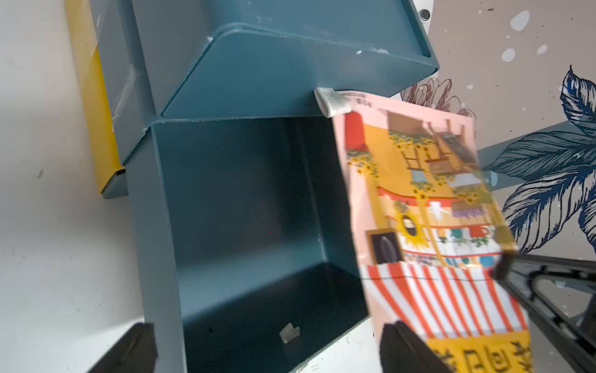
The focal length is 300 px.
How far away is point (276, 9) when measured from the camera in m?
0.117

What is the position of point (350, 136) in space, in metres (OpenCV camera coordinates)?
(0.029, -0.027, 0.175)

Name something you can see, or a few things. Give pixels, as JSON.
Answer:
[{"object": "drawer", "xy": [245, 225]}]

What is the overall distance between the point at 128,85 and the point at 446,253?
0.194 meters

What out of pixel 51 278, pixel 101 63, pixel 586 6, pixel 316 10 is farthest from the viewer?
pixel 586 6

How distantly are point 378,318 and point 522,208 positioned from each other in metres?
0.663

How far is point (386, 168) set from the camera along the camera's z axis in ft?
0.586

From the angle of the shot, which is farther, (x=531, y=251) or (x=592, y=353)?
(x=531, y=251)

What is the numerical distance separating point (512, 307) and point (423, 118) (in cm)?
11.4

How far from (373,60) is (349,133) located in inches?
1.59

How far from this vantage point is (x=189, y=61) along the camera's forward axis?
0.369 feet

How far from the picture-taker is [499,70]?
660 mm

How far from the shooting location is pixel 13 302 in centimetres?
20.3

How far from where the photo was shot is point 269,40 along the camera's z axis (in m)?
0.115

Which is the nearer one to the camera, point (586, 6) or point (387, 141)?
point (387, 141)

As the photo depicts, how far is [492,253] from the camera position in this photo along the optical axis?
180 millimetres

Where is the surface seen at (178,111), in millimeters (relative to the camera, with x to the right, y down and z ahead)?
(-59, -35, 141)

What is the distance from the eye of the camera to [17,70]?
230 millimetres
